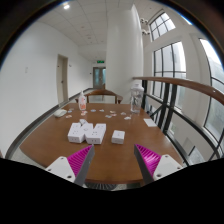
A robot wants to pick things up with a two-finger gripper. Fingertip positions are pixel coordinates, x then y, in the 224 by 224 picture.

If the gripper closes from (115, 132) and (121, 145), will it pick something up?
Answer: Yes

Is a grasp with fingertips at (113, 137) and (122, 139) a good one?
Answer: No

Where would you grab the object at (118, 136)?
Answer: [[110, 137], [126, 139]]

